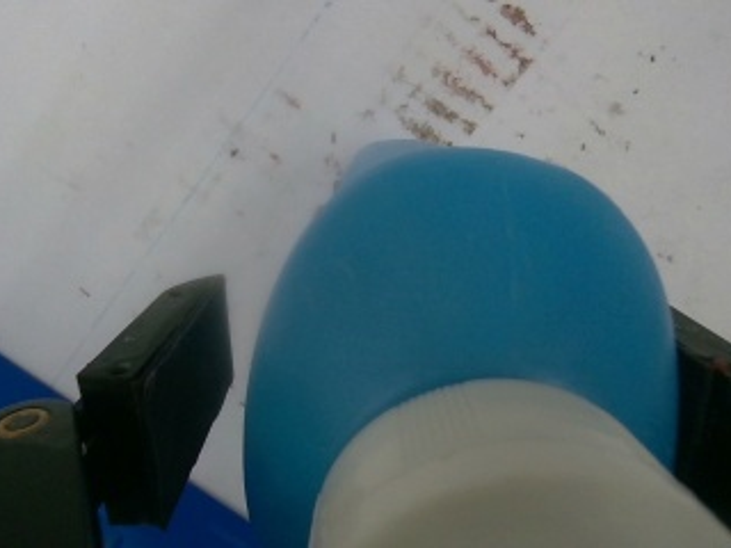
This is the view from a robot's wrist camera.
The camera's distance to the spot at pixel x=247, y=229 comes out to 8.6 in.
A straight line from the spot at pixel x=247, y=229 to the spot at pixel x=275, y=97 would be 2.3 in long.
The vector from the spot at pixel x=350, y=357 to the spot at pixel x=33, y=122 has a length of 8.4 in.
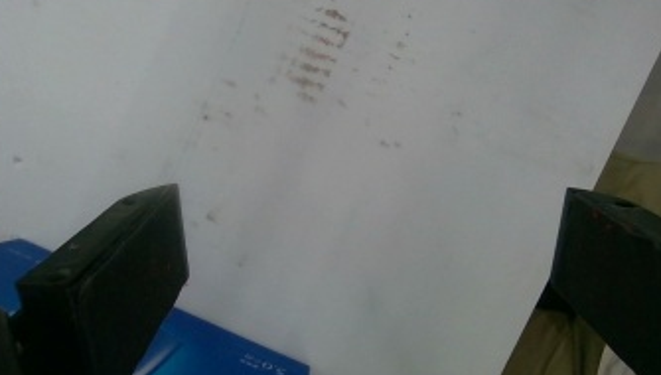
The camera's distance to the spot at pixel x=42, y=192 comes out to 12.8 in.
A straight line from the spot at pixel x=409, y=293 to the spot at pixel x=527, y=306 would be 3.7 in long.
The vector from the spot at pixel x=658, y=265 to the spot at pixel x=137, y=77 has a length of 13.3 in.
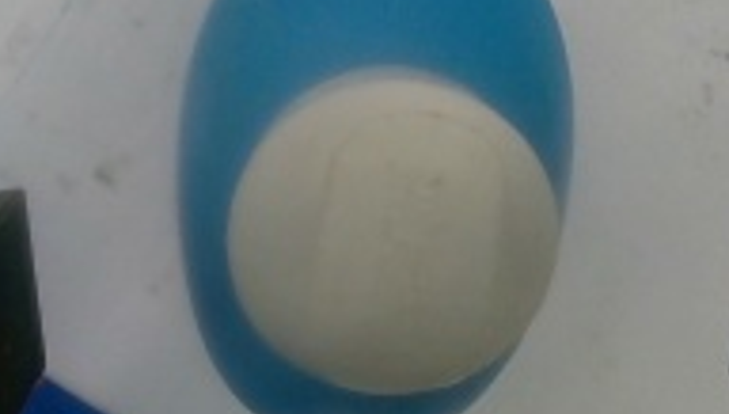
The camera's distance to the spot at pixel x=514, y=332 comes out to 3.3 in.
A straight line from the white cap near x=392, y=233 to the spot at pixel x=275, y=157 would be 0.6 in long.
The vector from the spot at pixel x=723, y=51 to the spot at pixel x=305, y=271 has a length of 9.5 in.
